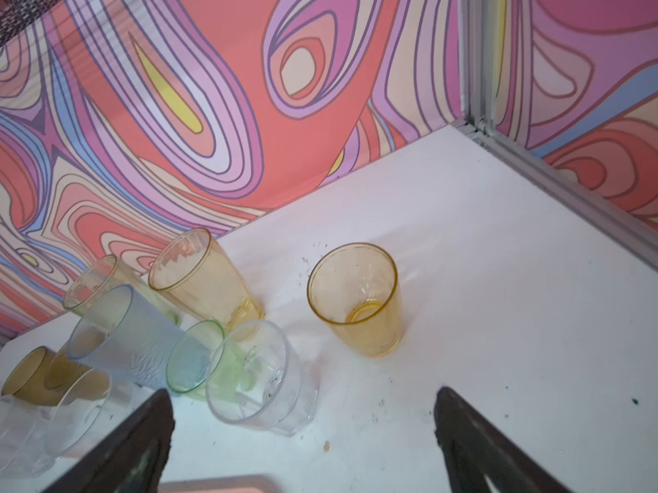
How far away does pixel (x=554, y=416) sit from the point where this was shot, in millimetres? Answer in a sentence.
From the viewpoint of this photo, pixel (x=554, y=416) is 227 millimetres away.

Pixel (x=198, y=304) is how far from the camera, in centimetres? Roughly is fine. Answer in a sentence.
The depth of pixel (x=198, y=304) is 29 centimetres.

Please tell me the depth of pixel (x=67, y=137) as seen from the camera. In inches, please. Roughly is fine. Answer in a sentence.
Pixel (x=67, y=137) has a depth from the camera of 17 inches.

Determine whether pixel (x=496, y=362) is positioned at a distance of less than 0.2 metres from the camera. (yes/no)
no

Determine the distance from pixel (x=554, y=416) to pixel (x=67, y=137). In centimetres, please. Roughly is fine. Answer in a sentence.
Pixel (x=554, y=416) and pixel (x=67, y=137) sit about 71 centimetres from each other.

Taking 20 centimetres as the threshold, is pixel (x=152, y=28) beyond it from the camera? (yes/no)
yes

